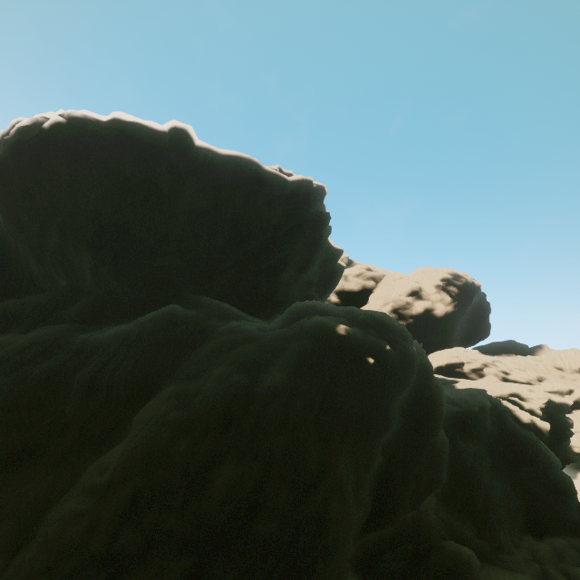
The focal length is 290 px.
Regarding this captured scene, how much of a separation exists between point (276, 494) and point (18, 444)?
16.2 metres

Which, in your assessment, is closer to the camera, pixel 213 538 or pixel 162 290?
pixel 213 538

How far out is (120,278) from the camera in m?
25.2

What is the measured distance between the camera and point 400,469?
16031mm

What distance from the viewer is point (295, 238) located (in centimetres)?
3347

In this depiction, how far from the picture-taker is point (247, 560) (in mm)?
9750

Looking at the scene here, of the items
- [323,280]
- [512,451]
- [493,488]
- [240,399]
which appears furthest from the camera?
[323,280]

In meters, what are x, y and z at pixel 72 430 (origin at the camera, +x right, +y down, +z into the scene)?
(-13.02, 8.42, 17.33)

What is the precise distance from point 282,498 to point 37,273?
31153 mm

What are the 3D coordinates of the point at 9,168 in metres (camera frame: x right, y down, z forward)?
(-22.96, -9.98, 23.73)

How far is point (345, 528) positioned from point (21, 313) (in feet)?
98.9

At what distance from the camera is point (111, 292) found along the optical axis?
84.9 feet

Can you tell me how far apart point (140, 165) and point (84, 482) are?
83.0 feet

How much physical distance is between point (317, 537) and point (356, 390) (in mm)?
5636

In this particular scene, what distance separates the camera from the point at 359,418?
12883mm

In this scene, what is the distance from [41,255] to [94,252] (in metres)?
6.16

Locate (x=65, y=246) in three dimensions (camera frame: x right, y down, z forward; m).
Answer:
(-19.95, -3.83, 25.80)

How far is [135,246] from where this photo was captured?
26.5 meters

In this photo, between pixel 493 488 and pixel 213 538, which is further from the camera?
pixel 493 488

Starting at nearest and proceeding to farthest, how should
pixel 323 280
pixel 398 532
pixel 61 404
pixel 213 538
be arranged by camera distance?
pixel 213 538
pixel 398 532
pixel 61 404
pixel 323 280

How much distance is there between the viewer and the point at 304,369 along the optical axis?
13953 millimetres

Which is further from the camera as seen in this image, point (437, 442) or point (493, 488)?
point (493, 488)

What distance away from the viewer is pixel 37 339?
72.1 feet
